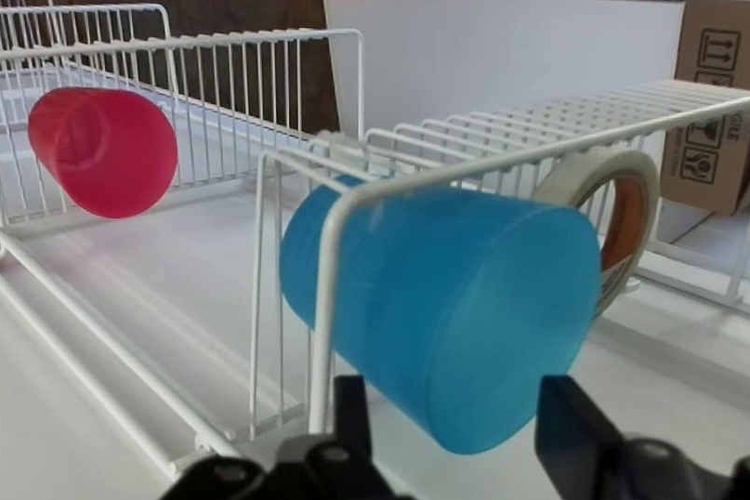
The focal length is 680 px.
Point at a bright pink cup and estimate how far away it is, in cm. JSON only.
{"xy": [98, 128], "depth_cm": 43.5}
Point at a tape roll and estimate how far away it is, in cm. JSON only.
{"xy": [607, 165], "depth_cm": 31.3}
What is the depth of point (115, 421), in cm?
30.4
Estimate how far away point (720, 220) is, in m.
1.120
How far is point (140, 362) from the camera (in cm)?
33.7
